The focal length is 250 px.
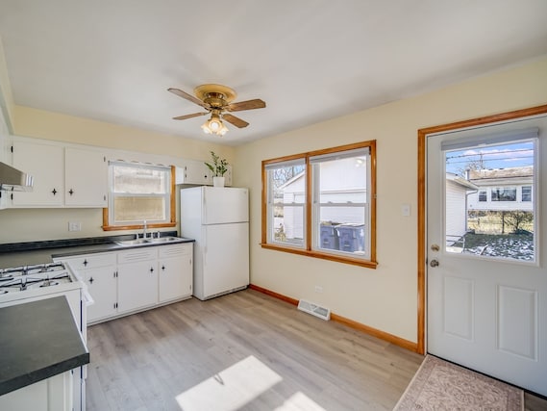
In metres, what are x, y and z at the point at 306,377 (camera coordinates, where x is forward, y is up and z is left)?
(2.16, -1.45, -0.27)

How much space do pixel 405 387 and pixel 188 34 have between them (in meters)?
3.03

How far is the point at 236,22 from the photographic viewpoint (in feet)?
5.03

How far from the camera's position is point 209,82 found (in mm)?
2187

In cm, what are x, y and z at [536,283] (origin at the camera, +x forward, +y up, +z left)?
(205, -59, -201)

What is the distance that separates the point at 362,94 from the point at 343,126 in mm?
624

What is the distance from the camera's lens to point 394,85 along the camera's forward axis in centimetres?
236

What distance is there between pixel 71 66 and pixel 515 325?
407 centimetres

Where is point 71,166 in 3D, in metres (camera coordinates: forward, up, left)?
(2.94, 0.46, 2.43)

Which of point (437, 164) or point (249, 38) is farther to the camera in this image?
point (437, 164)

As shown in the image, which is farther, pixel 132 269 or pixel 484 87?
pixel 132 269

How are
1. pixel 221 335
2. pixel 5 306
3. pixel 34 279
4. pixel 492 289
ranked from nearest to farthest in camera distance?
pixel 5 306 < pixel 34 279 < pixel 492 289 < pixel 221 335

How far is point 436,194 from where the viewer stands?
2.48m

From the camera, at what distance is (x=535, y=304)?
2.05 metres

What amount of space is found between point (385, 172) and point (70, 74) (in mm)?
3088

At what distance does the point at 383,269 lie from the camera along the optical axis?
2.82m

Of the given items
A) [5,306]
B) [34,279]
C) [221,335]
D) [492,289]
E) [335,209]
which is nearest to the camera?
[5,306]

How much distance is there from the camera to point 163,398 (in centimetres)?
188

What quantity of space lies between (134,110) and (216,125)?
1328mm

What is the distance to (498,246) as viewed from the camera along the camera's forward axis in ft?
7.28

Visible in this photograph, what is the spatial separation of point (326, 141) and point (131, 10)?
2.46 metres

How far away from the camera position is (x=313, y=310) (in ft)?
11.0

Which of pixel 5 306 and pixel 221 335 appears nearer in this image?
pixel 5 306
